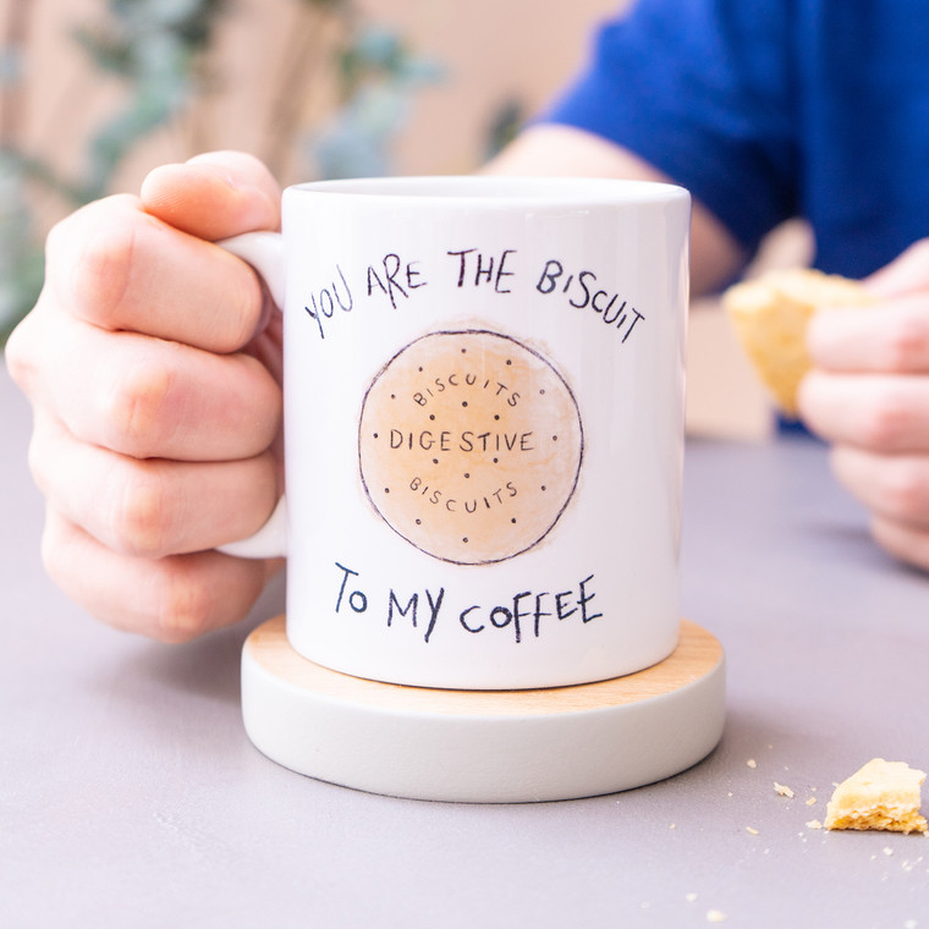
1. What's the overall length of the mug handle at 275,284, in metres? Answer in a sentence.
The span of the mug handle at 275,284 along its longest direction is 0.067 m.
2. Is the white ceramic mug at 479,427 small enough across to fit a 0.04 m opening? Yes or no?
no
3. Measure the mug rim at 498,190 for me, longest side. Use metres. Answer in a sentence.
Based on the photo, the length of the mug rim at 498,190 is estimated at 0.085 m.
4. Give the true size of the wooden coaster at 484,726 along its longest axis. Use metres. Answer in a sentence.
The maximum extent of the wooden coaster at 484,726 is roughly 0.090 m.
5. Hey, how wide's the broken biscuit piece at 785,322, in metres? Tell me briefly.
The broken biscuit piece at 785,322 is roughly 0.036 m across.
